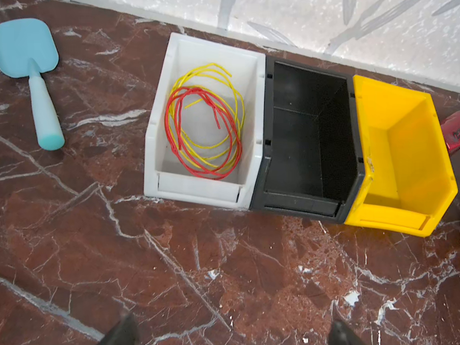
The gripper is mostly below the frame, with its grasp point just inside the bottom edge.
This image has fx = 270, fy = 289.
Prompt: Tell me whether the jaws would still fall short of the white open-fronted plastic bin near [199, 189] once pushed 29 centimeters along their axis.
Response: no

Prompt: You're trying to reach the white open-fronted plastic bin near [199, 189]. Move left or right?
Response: Horizontally, the white open-fronted plastic bin near [199, 189] is offset from the gripper to the left.

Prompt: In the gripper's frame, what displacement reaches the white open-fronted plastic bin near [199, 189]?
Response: The hand-frame displacement from the fingertips to the white open-fronted plastic bin near [199, 189] is 3.2 centimeters left, 5.4 centimeters down and 20.7 centimeters forward.

